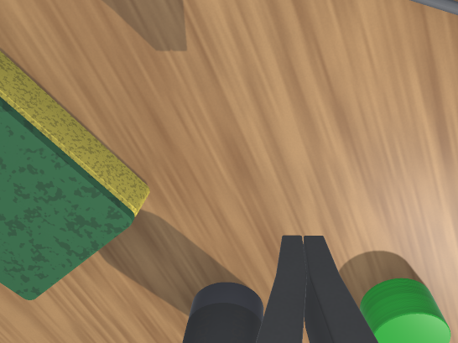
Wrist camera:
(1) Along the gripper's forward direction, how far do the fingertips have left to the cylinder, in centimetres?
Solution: It's 4.5 cm.
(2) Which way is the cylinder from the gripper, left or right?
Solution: The cylinder? right.
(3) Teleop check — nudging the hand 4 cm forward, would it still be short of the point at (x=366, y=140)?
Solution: Yep
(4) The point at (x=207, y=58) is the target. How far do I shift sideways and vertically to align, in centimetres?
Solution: 3.6 cm left and 4.9 cm up.
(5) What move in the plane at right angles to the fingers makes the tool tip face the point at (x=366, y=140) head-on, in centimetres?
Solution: 3.5 cm right and 1.2 cm up, roughly.
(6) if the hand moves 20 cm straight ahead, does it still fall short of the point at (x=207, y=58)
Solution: Nope
